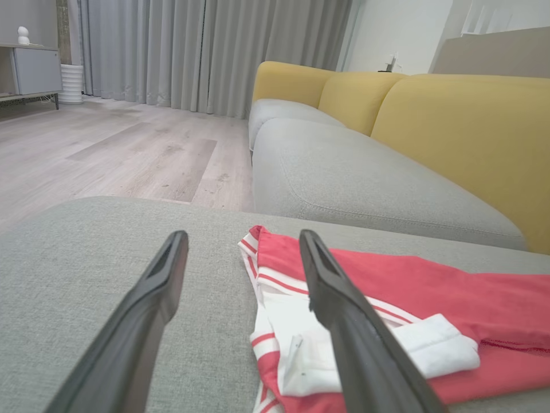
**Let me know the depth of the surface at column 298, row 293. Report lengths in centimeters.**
21.6

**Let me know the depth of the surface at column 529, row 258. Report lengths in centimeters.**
42.7

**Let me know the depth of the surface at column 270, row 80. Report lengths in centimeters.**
263.3

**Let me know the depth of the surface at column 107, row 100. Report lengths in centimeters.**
309.3

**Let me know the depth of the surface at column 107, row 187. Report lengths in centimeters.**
115.1

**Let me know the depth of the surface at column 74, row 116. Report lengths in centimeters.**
216.2

